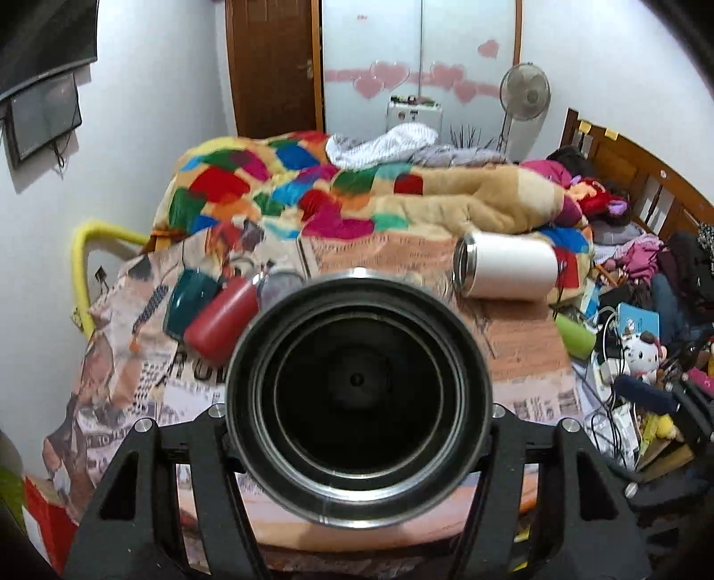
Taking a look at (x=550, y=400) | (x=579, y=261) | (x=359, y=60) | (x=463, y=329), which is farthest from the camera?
(x=359, y=60)

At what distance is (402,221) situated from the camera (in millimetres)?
647

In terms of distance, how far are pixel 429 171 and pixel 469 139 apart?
1.592m

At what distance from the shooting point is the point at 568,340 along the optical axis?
444mm

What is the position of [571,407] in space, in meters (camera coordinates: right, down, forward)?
(0.263, 0.147, 0.236)

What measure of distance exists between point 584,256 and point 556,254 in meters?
0.128

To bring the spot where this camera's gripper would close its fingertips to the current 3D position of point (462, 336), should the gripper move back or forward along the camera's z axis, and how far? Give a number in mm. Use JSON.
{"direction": "back", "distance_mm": 50}

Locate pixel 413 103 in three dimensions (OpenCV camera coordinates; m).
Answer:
(0.370, -1.229, 1.509)

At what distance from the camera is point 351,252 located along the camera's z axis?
0.541 metres

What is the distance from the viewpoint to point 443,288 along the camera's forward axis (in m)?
0.370

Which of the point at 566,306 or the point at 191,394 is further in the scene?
the point at 566,306

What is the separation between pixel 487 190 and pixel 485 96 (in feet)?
5.617

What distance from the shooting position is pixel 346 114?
1.788m

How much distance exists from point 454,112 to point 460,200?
1.656 m

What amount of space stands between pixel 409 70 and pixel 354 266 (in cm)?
190.0

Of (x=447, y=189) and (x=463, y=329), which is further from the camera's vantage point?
(x=447, y=189)

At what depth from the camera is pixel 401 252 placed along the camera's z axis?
1.733 feet

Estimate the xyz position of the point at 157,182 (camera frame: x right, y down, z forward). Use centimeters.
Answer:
(-129.1, -67.6, 132.2)

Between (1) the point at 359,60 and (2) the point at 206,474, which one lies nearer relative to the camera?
(2) the point at 206,474

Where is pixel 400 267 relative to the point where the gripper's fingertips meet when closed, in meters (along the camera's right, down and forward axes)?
(0.076, -0.070, 0.362)

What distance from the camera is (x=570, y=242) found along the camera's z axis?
0.564m

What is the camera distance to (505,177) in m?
0.603

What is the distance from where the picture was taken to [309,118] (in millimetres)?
2282

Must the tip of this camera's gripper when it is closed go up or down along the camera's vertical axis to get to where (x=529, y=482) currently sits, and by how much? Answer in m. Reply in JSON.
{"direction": "down", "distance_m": 0.169}

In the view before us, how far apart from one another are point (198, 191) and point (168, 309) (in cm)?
47.7

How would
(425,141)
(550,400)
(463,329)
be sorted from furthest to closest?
(425,141) → (550,400) → (463,329)

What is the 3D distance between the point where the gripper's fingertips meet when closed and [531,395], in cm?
25.8
